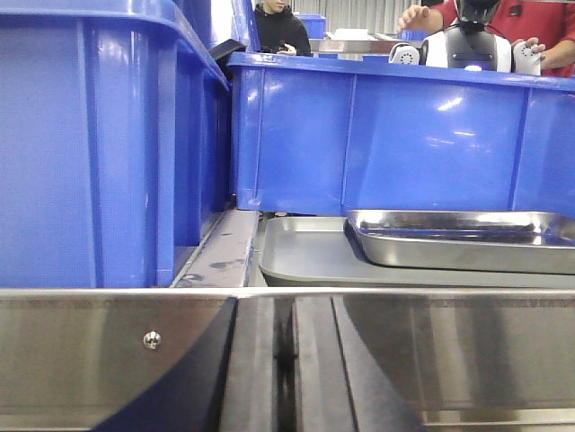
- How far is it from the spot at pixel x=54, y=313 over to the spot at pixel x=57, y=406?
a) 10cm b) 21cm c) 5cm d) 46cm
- c) 5cm
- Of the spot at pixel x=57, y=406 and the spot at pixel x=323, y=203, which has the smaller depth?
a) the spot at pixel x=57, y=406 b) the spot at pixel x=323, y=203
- a) the spot at pixel x=57, y=406
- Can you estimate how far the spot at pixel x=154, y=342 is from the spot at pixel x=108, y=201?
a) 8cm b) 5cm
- a) 8cm
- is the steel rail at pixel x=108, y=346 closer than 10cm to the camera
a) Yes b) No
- b) No
